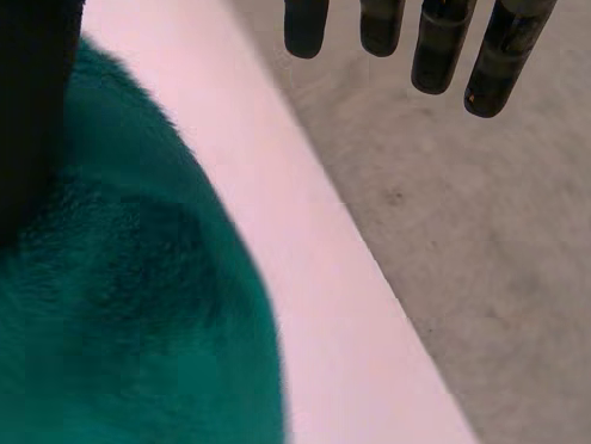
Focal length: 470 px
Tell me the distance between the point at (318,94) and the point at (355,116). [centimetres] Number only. 6.9
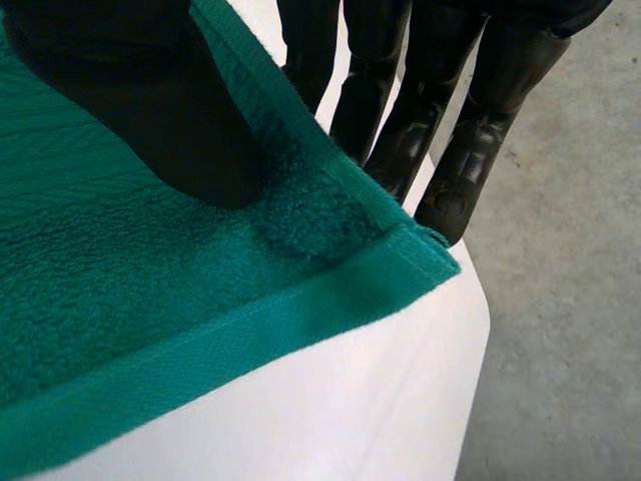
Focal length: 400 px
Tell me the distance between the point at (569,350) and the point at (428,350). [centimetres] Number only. 34.7
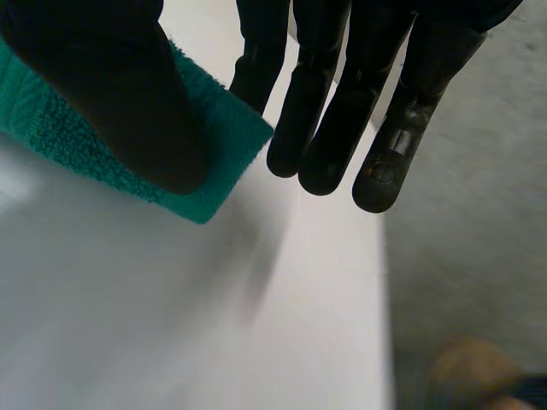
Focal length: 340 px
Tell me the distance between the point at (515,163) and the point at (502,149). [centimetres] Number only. 3.9
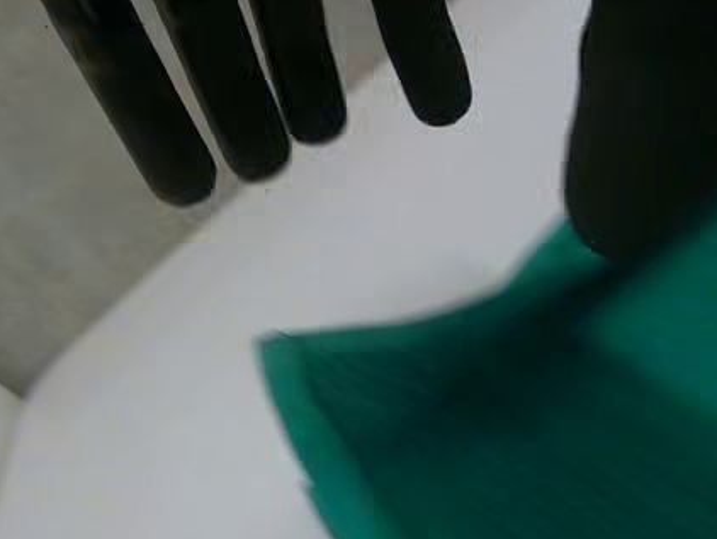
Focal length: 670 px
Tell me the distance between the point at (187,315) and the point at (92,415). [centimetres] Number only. 9.7
